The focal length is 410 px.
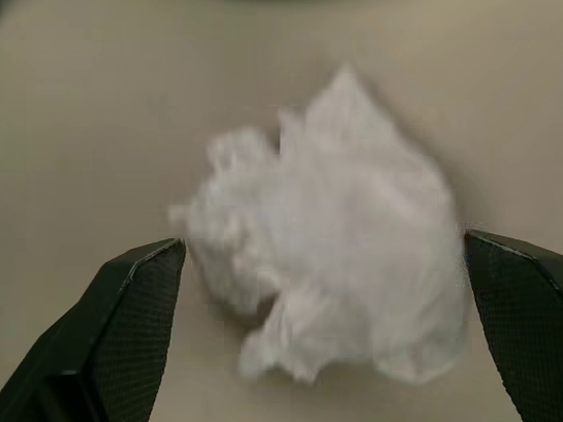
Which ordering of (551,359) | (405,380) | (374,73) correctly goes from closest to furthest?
(551,359) → (405,380) → (374,73)

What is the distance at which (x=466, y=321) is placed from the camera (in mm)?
94

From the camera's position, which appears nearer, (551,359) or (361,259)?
(551,359)

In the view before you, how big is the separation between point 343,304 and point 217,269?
0.110 ft

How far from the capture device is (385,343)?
9.2 centimetres

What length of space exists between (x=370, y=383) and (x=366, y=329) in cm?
1.2

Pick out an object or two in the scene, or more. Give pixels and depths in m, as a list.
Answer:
- crumpled white tissue (338,237): 0.099 m

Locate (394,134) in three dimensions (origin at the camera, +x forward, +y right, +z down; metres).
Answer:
(0.113, 0.031, -0.021)

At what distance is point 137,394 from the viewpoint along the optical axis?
7.0 cm

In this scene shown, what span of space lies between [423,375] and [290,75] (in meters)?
0.090

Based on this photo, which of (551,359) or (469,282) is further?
(469,282)

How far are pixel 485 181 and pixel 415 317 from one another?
0.042m

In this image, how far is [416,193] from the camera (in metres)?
0.102

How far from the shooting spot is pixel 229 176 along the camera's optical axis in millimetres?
112

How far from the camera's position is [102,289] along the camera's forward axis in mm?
69

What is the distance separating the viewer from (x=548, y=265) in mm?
72

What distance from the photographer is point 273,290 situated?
101 mm

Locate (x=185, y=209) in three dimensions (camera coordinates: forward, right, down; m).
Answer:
(0.114, -0.027, 0.000)
